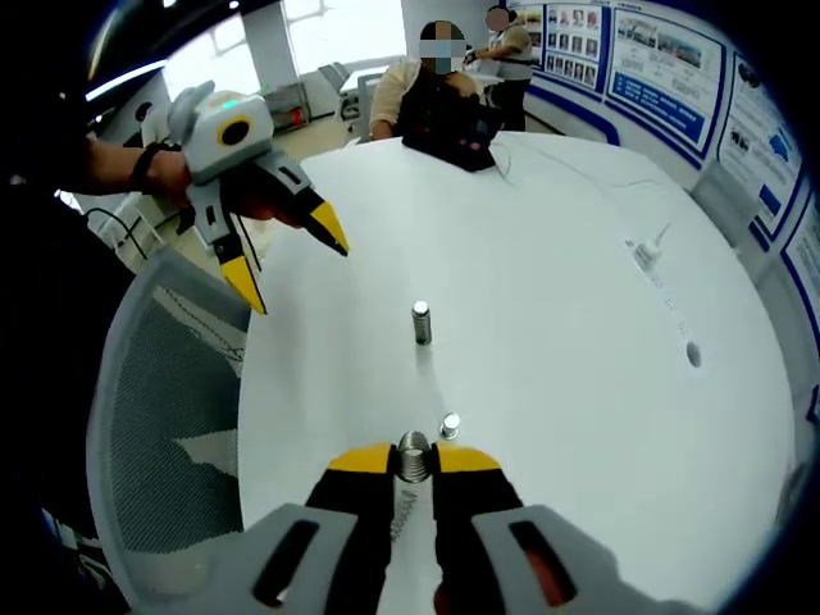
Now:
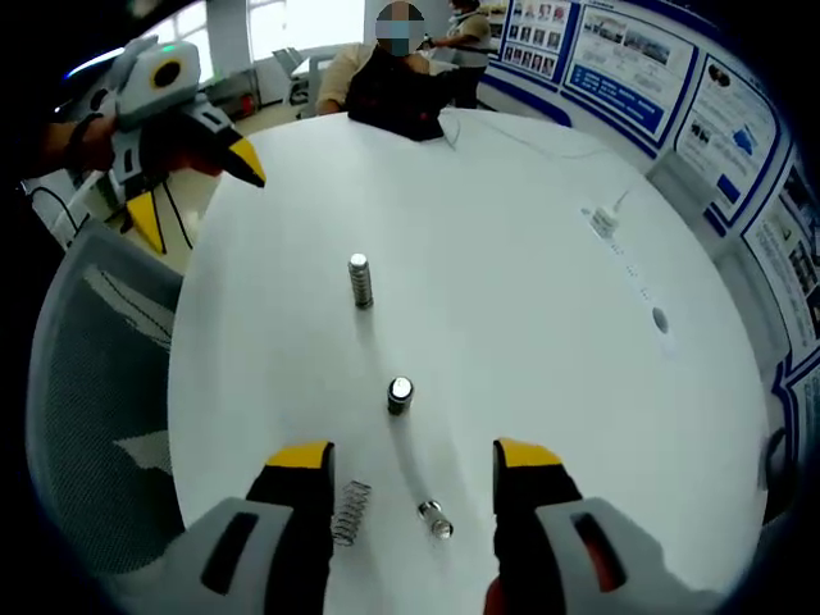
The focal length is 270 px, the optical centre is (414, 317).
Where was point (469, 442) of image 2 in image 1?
[504, 464]
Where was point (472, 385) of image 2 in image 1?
[511, 415]
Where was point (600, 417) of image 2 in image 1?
[622, 448]
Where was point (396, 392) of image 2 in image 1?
[447, 424]
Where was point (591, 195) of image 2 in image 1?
[635, 226]
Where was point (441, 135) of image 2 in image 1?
[493, 165]
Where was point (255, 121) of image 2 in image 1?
[307, 133]
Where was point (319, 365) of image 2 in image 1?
[382, 392]
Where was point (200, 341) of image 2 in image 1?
[272, 362]
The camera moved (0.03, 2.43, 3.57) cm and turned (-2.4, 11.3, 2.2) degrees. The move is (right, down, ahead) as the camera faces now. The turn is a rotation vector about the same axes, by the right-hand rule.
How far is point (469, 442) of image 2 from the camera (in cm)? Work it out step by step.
Match in image 1: (504, 464)
Lens distortion: too large to triangulate
Estimated depth ≈ 18.6 cm
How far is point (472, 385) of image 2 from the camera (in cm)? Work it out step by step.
Match in image 1: (511, 415)
Lens distortion: too large to triangulate
Estimated depth ≈ 20.9 cm
